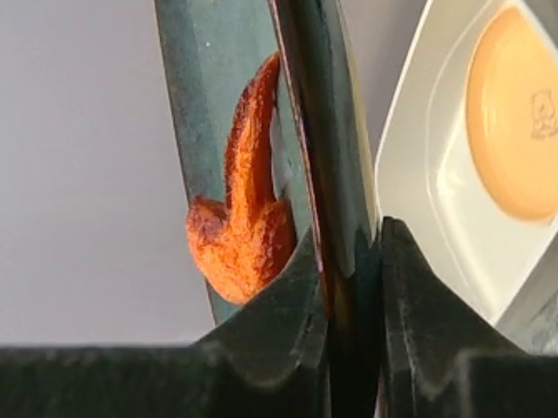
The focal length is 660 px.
In the depth comparison of the point at column 40, row 330 and the point at column 134, row 25, the closer one is the point at column 134, row 25.
The estimated distance from the point at column 307, row 293 to the point at column 127, row 70 is 59.1 cm.
The range from the camera to the point at column 457, row 190 is 74.4 cm.
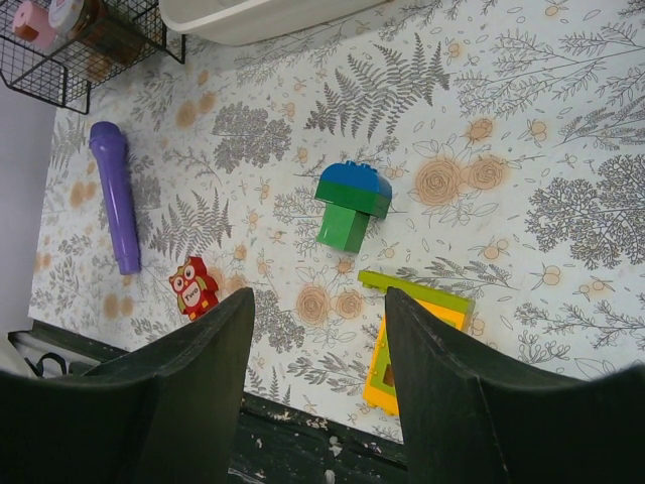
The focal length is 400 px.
In the depth comparison of the point at column 433, row 334 and the point at column 400, row 389, the closer one is the point at column 433, row 334.
The estimated distance from the point at column 400, row 389 to the point at column 523, row 109 is 29.1 cm.
The range from the camera to the point at column 73, row 298 is 64.7 cm.
